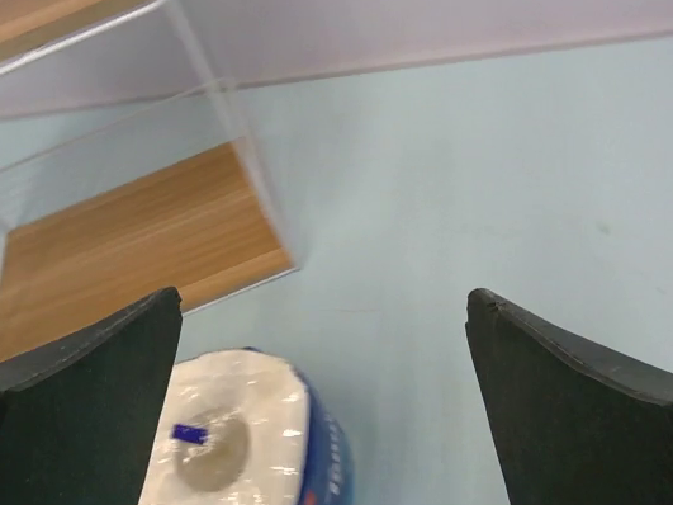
Prompt: Taking 0.2 m as the threshold, is the point at [292, 378] beyond it from the camera?
Response: Yep.

Prompt: Taking 0.2 m as the threshold, is the point at [406, 478] beyond it from the camera?
Response: Yep.

Prompt: Taking 1 m as the threshold, is the point at [31, 317] beyond it from the camera?
Response: Nope.

Prompt: Taking 0.49 m as the threshold, is the point at [250, 434] beyond it from the camera?
Response: Nope.

